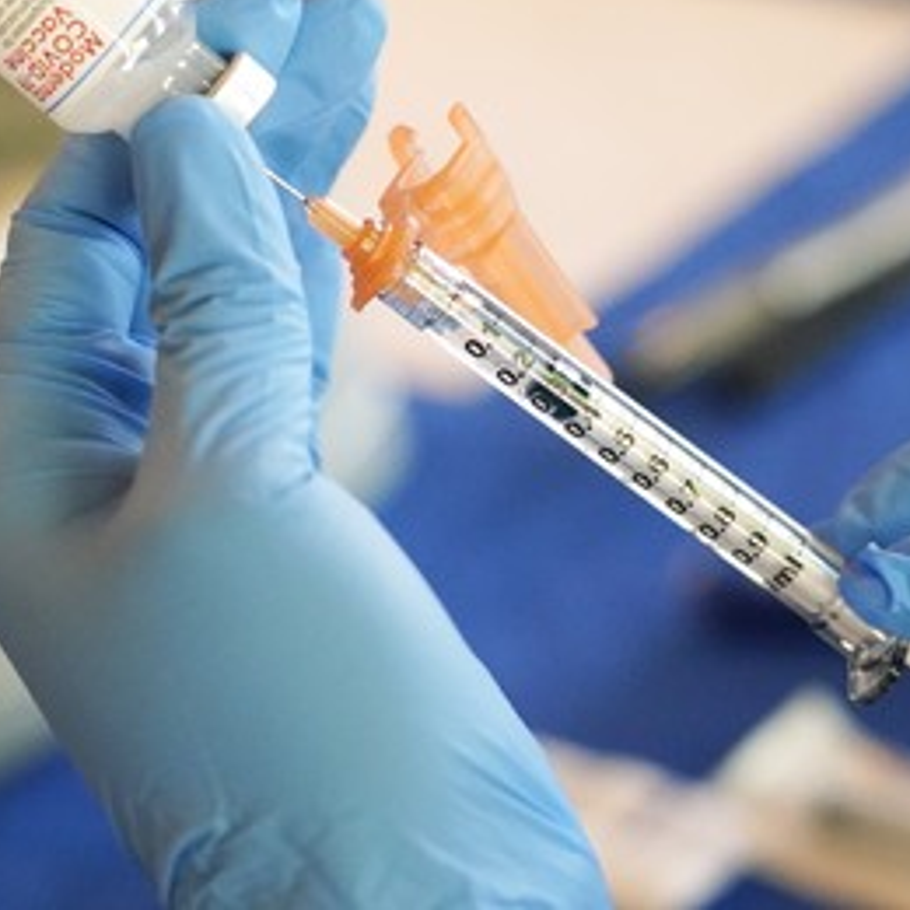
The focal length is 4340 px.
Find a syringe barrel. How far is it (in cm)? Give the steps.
Position in the image: (649, 463)
Edges: (411, 267), (901, 666)
Size in pixels = sqrt((901 - 411)^2 + (666 - 267)^2) = 632 px
Physical size: about 8.5 cm
Distance = focal length * physical size / size in pixels = 4340 * 8.5 / 632 = 58.4 cm
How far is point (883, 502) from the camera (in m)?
0.600
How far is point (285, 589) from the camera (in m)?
0.544
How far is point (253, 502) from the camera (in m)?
0.546
